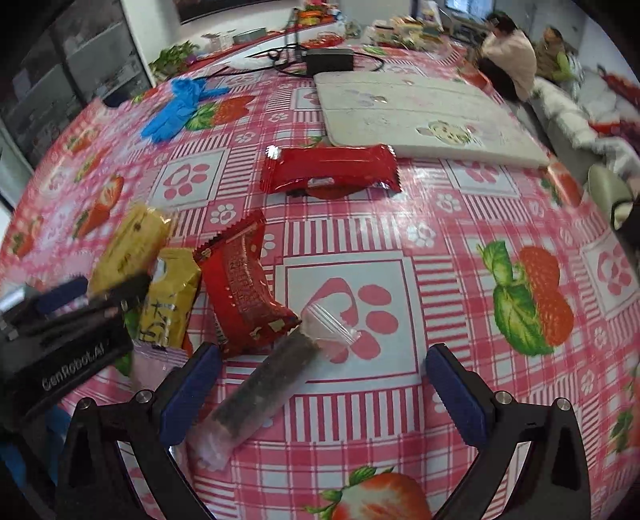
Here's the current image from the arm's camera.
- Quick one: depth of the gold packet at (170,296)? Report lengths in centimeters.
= 11.7
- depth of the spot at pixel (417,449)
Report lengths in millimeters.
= 90
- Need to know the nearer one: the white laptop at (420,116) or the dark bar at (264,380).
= dark bar
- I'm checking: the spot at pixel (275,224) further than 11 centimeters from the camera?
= Yes
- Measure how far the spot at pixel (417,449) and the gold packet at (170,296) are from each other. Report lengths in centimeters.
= 15.1
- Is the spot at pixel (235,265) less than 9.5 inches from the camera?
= Yes
